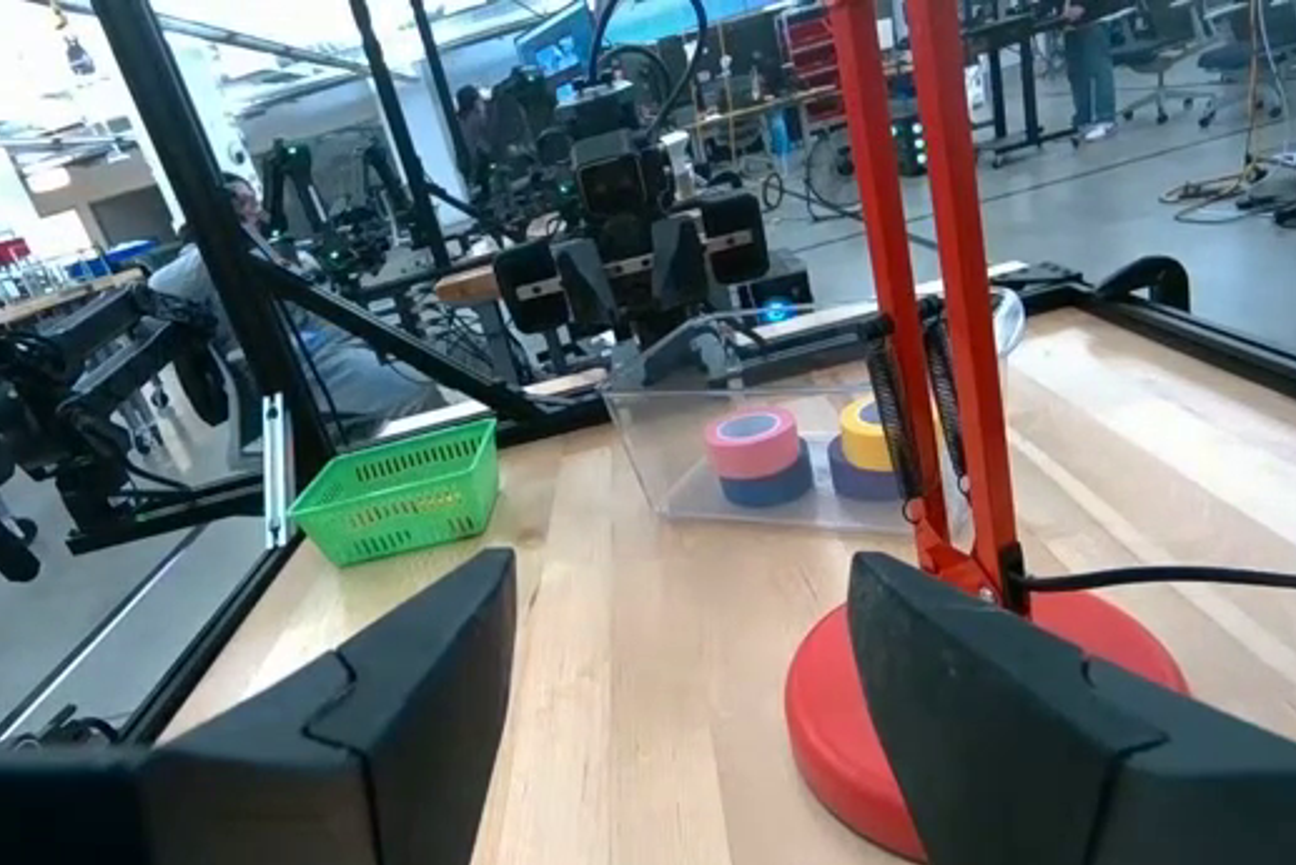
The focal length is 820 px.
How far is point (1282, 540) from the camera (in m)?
0.372
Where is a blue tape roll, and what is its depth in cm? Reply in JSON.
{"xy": [775, 490], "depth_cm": 49.5}
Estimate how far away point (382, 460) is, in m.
0.692
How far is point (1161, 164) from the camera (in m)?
4.332
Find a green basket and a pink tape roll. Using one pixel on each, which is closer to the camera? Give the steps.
Green basket: pixel (402, 497), depth ≈ 59.7 cm
Pink tape roll: pixel (753, 440), depth ≈ 48.3 cm
Compare the depths: 48.3 < 59.7
Answer: pink tape roll
